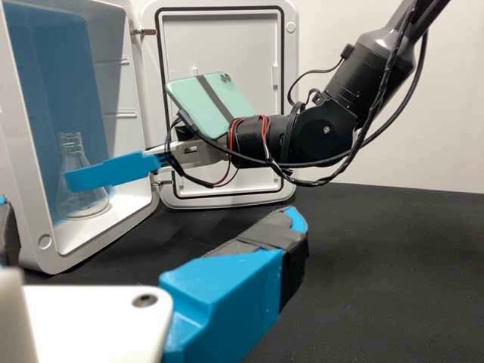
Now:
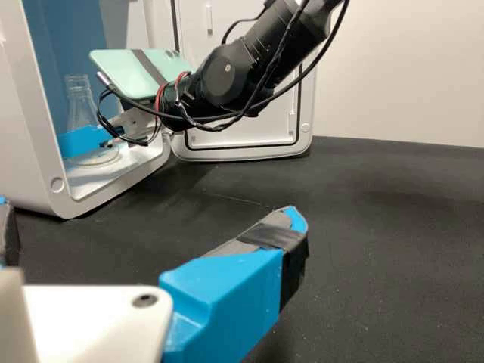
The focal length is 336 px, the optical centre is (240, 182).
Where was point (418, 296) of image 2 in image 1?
[394, 350]
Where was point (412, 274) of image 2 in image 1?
[389, 326]
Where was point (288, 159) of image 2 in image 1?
[273, 205]
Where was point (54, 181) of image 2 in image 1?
[42, 238]
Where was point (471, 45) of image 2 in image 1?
[441, 97]
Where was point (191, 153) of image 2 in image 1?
[180, 201]
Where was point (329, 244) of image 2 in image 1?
[310, 296]
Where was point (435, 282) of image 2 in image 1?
[411, 334]
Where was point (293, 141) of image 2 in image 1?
[278, 188]
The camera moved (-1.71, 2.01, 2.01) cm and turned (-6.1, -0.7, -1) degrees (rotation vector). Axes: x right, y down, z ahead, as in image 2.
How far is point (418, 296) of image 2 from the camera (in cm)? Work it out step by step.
In image 1: (394, 350)
Lens distortion: small
Corrected for the turn = (394, 350) rotated by (6.1, 0.7, 1) degrees = (389, 311)
Disparity in x = 389 - 418 = -29 px
Pixels from centre = 389 - 240 = 149 px
Depth = (focal length * move right - pixels from centre * move ahead) / disparity = (336 * (-1.71) - 149 * 2.01) / (-29) = (-574.56 - 299.49) / (-29) = -874.05 / (-29) = 30.1 cm
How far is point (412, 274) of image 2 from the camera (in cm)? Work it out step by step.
In image 1: (389, 326)
Lens distortion: small
Corrected for the turn = (389, 326) rotated by (6.1, 0.7, 1) degrees = (386, 288)
Disparity in x = 386 - 412 = -26 px
Pixels from centre = 386 - 240 = 146 px
Depth = (focal length * move right - pixels from centre * move ahead) / disparity = (336 * (-1.71) - 146 * 2.01) / (-26) = (-574.56 - 293.46) / (-26) = -868.02 / (-26) = 33.4 cm
